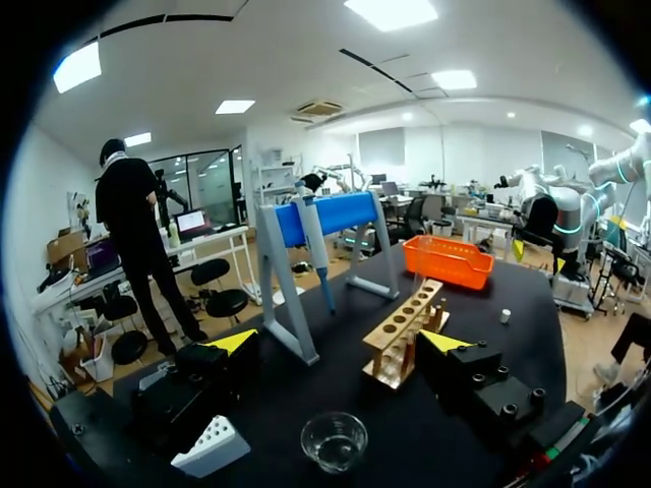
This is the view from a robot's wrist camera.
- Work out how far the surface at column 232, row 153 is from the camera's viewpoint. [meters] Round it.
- 4.94 meters
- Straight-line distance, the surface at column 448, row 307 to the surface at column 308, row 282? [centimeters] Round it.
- 195 centimeters
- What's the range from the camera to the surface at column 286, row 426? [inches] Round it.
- 9 inches
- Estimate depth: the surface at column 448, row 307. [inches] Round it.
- 19 inches
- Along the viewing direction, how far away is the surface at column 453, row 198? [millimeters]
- 3712 millimeters
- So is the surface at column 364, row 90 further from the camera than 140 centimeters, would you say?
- yes
